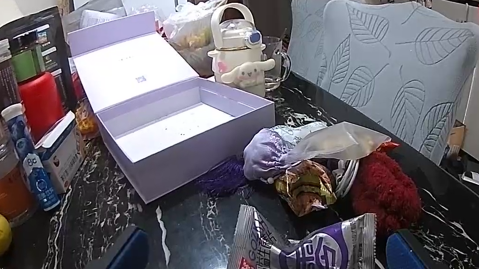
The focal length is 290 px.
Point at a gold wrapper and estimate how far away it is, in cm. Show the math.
Location: (306, 187)
Edges: (284, 200), (329, 176)
Apparent size = √((329 - 284)² + (200 - 176)²) = 51 px
Actual size ≈ 4.8 cm
Depth = focal length · actual size / apparent size = 290 · 4.8 / 51 = 27.3 cm
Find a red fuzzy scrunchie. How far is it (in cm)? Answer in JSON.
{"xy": [386, 187], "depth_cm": 24.8}
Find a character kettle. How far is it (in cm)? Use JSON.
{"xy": [241, 53], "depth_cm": 48.7}
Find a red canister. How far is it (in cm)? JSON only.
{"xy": [41, 105], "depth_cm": 36.8}
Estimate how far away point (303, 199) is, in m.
0.283
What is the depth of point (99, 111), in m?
0.444
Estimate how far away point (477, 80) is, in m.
1.290
